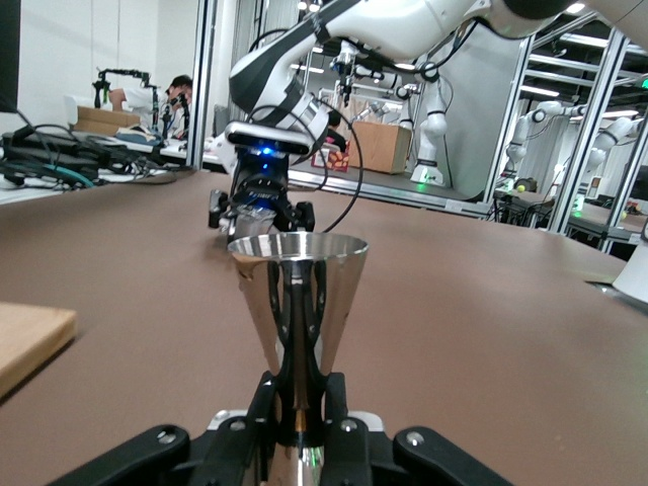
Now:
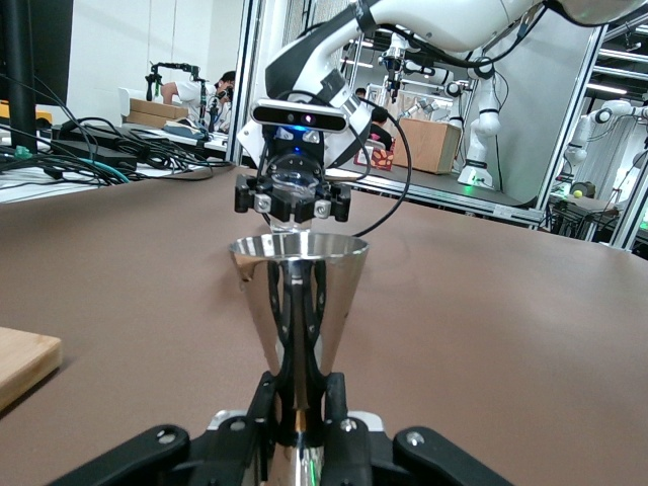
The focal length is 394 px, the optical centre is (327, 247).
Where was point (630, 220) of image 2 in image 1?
[562, 208]
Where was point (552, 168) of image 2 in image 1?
[495, 164]
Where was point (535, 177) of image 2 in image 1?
[481, 173]
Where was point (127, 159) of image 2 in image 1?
[88, 165]
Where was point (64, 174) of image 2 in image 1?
[26, 180]
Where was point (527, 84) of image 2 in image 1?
[469, 87]
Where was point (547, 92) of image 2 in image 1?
[487, 94]
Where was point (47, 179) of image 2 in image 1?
[8, 185]
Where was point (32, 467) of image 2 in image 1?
[75, 408]
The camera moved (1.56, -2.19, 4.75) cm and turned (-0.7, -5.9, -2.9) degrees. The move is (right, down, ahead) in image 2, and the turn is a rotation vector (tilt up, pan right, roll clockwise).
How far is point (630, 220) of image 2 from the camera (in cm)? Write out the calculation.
In image 1: (562, 208)
Lens distortion: small
With the camera's turn undone = (562, 208) rotated by (0.7, 5.9, 2.9) degrees = (623, 214)
Disparity in x = 623 - 630 = -7 px, too small to triangulate
Depth ~ 110.6 cm
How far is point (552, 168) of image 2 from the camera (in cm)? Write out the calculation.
In image 1: (495, 164)
Lens distortion: small
With the camera's turn undone = (495, 164) rotated by (0.7, 5.9, 2.9) degrees = (550, 165)
Disparity in y = 165 - 168 = -3 px, too small to triangulate
Depth ~ 171.5 cm
